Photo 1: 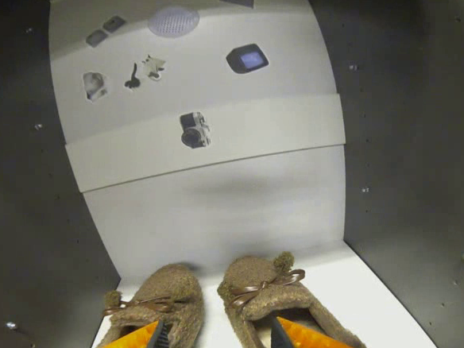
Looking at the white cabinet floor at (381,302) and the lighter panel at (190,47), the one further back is the lighter panel.
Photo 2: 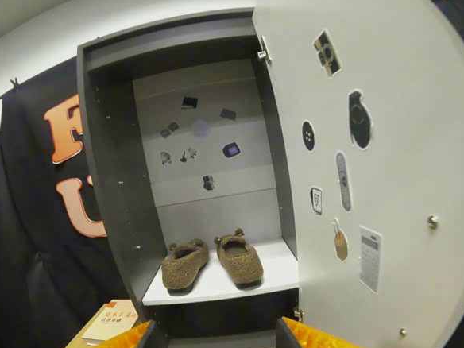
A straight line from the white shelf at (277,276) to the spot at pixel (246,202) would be 283 mm long.
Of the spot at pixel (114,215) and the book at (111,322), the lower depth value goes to the spot at pixel (114,215).
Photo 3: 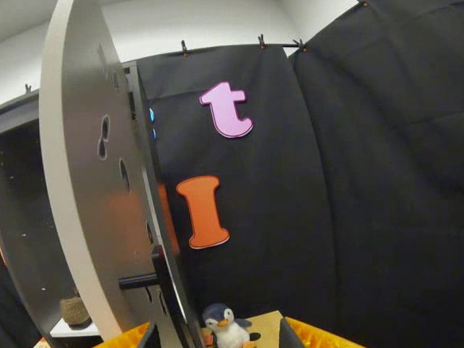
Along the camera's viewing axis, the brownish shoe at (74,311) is 399 mm out.
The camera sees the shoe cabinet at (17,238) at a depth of 423 mm.
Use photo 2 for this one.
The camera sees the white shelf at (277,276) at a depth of 480 mm.
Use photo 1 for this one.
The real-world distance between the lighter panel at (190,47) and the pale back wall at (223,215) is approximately 239 mm.
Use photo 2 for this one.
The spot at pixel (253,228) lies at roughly 723 mm from the camera.
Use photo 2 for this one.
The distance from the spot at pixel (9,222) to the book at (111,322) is 730 mm.
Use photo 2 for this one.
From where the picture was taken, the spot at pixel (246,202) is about 718 mm away.
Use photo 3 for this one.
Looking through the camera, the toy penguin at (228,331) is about 652 mm away.
